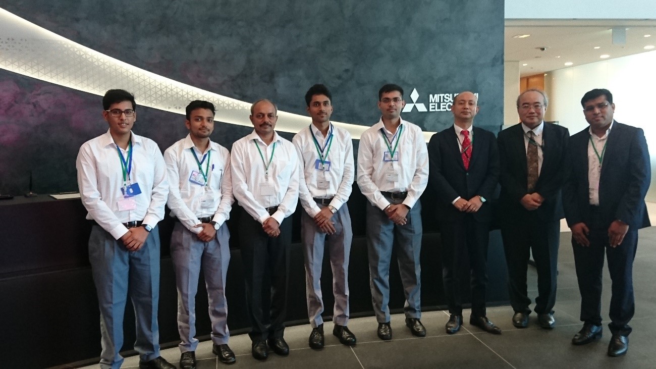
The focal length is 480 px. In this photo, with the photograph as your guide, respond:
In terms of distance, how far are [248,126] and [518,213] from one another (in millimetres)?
2586

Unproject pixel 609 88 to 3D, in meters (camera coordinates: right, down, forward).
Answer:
(6.96, -2.37, 11.88)

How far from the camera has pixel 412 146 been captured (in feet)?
12.4

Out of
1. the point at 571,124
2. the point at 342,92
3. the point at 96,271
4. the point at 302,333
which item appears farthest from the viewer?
the point at 571,124

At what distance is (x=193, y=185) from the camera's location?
3297 mm

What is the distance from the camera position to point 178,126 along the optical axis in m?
4.51

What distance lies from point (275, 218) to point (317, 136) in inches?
29.2

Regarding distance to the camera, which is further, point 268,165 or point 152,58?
point 152,58

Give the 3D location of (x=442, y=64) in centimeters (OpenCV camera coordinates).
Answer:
(122, -128, 511)

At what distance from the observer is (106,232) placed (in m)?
3.00

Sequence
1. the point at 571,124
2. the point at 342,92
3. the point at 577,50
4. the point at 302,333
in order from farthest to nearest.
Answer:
1. the point at 571,124
2. the point at 577,50
3. the point at 342,92
4. the point at 302,333

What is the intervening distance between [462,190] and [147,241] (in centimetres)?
235

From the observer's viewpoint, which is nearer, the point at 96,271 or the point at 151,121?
the point at 96,271

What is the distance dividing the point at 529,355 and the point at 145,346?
266cm

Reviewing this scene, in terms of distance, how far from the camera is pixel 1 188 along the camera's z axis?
400 centimetres

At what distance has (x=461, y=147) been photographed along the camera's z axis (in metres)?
3.82

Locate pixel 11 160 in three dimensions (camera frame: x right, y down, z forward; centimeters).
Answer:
(-266, -20, 402)

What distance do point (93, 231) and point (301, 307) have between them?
1861 mm

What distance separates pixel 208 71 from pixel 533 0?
14.4 feet

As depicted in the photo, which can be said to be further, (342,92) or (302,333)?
(342,92)

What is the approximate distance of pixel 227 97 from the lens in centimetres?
460

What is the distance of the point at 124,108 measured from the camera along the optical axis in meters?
3.02

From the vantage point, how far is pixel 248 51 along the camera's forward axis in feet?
15.0
